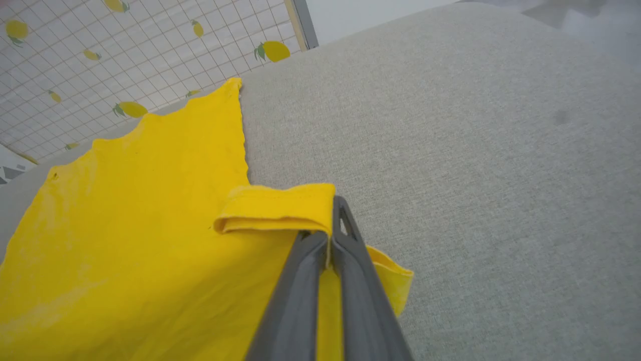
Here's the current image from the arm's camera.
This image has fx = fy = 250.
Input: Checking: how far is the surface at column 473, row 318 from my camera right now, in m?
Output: 0.136
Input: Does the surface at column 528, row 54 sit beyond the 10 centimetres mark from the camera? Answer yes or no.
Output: Yes
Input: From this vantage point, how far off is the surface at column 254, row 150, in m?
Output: 0.266
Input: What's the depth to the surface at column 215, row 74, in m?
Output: 0.867
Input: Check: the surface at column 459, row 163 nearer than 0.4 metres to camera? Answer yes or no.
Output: Yes
